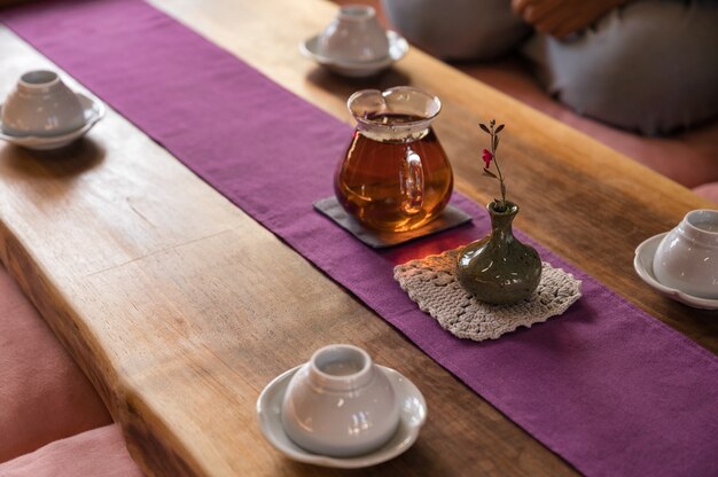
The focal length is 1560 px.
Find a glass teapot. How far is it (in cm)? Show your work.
Pixel: (393, 161)
Edges: (393, 231), (395, 87)
Size in pixels = sqrt((395 - 393)^2 + (231 - 87)^2) = 144 px
Physical size: about 11.4 cm
Depth = focal length * physical size / size in pixels = 1560 * 11.4 / 144 = 123.5 cm
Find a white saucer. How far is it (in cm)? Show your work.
Pixel: (365, 460)
Edges: (259, 423), (423, 422)
Size in pixels = sqrt((423 - 259)^2 + (423 - 422)^2) = 164 px
Physical size: about 10.8 cm
Depth = focal length * physical size / size in pixels = 1560 * 10.8 / 164 = 102.7 cm
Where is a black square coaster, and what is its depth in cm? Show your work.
Pixel: (389, 236)
Edges: (314, 208), (470, 220)
Size in pixels = sqrt((470 - 314)^2 + (220 - 208)^2) = 156 px
Physical size: about 12.9 cm
Depth = focal length * physical size / size in pixels = 1560 * 12.9 / 156 = 129.0 cm
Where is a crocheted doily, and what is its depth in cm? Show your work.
Pixel: (474, 312)
Edges: (396, 280), (570, 305)
Size in pixels = sqrt((570 - 396)^2 + (305 - 280)^2) = 176 px
Physical size: about 13.3 cm
Depth = focal length * physical size / size in pixels = 1560 * 13.3 / 176 = 117.9 cm
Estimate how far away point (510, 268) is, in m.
1.157
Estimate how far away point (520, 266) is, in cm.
115.9
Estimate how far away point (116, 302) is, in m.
1.184
